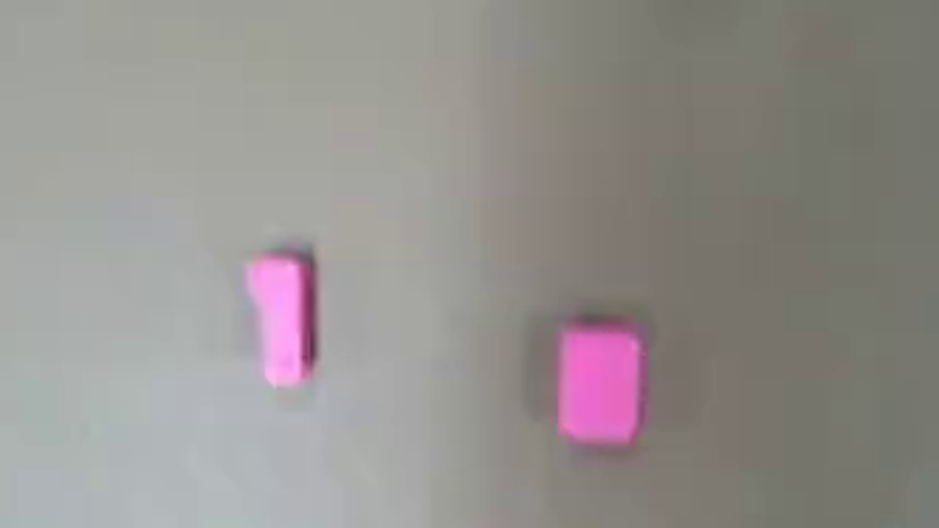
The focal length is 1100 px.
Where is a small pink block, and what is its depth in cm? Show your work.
Pixel: (602, 354)
Endpoints: (602, 326), (602, 444)
Size in pixels = 444 − 326 = 118 px
Physical size ≈ 3.6 cm
Depth = focal length × physical size / size in pixels = 1100 × 3.6 / 118 = 33.6 cm
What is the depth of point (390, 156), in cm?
33.2
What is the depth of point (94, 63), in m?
0.331
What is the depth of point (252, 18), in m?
0.327
